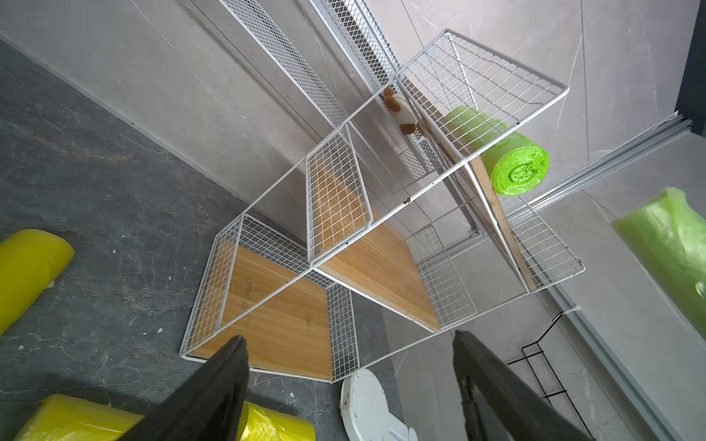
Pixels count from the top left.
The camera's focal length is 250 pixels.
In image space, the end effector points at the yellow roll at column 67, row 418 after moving down.
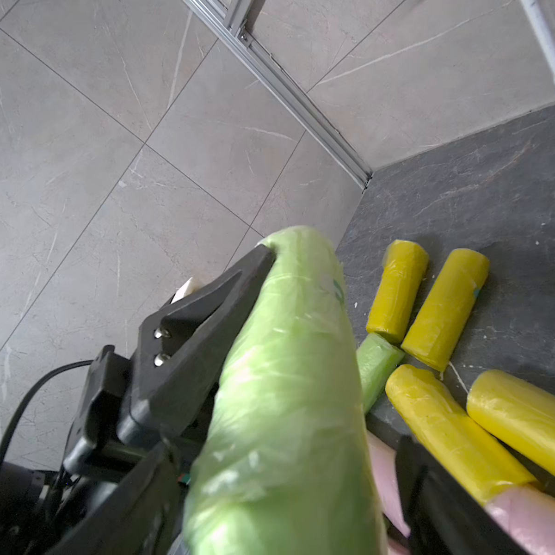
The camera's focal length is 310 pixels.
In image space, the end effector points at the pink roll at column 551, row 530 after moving down.
